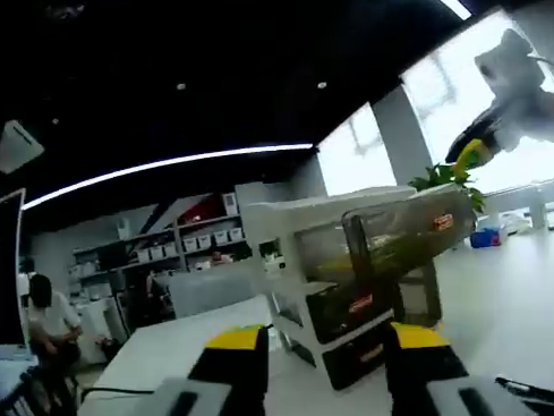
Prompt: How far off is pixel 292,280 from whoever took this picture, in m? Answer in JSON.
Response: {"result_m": 0.249}

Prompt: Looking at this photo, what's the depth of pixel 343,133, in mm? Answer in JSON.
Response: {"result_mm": 3703}

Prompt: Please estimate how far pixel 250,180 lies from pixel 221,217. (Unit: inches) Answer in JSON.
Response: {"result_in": 45.1}

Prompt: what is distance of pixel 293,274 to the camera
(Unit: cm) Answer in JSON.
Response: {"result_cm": 24.4}

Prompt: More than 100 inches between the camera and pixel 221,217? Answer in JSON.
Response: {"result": true}

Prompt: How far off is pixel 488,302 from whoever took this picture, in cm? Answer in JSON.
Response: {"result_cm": 26.8}

